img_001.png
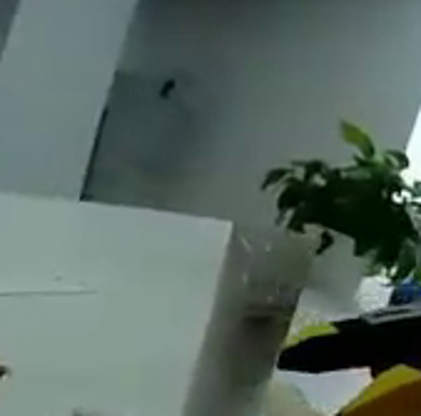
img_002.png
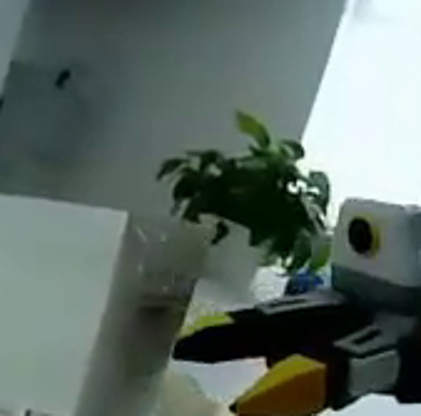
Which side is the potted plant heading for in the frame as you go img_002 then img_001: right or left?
Right

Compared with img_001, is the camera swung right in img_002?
Yes

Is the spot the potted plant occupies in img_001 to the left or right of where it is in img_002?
Right

